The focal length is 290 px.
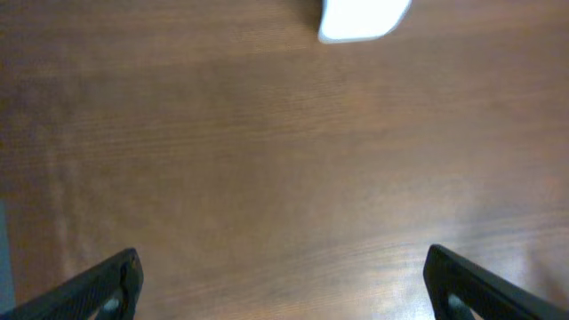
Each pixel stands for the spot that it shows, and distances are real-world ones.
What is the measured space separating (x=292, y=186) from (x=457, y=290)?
250 mm

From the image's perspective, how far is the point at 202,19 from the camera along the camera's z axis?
335mm

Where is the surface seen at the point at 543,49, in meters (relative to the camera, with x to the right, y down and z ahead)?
(0.341, -0.147, 0.378)

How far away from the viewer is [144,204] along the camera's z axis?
0.31 meters

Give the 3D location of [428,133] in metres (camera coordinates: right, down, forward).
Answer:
(0.174, -0.033, 0.349)

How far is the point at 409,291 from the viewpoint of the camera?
32.6 centimetres

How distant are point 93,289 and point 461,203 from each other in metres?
0.38

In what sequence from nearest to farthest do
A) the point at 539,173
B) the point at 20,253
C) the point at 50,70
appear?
the point at 20,253, the point at 50,70, the point at 539,173

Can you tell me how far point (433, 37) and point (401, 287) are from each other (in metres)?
0.31

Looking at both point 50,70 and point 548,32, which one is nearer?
point 50,70

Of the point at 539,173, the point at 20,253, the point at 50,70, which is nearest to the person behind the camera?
the point at 20,253

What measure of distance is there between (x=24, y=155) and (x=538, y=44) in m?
0.63

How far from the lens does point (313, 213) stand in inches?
12.76

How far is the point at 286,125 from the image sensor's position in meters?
0.33

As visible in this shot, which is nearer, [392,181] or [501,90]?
[392,181]

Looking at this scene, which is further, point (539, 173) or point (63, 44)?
point (539, 173)

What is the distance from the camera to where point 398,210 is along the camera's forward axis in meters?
0.34

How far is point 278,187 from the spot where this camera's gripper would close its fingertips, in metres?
0.23

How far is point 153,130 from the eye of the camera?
316mm

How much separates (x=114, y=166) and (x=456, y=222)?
1.293ft

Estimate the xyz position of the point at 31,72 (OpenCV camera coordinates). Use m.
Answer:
(-0.275, -0.096, 0.309)

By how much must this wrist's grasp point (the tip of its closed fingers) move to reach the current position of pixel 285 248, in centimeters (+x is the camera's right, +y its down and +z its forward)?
(0.1, 6.3, 22.2)

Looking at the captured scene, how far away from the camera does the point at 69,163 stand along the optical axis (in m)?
0.30

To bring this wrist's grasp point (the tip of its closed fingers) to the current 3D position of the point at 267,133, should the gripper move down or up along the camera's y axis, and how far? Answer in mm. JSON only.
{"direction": "up", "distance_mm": 64}

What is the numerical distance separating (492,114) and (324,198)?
0.794 feet

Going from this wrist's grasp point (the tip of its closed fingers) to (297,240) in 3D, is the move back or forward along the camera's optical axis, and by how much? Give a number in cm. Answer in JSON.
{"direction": "forward", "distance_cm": 22.4}

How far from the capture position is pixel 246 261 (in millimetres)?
311
